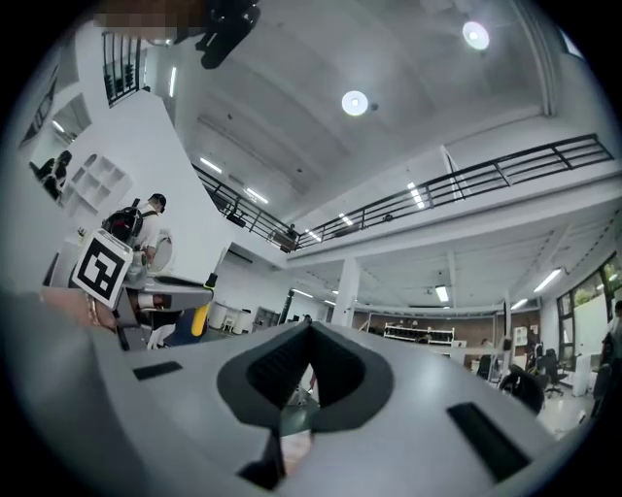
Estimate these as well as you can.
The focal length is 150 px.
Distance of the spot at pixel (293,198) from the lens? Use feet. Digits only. 23.4
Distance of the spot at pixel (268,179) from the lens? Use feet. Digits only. 20.9
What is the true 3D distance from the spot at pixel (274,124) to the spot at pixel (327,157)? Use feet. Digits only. 7.4
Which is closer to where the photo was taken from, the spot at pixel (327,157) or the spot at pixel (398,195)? spot at pixel (398,195)
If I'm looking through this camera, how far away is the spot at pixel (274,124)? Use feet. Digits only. 13.6
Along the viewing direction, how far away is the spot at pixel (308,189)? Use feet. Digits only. 21.2
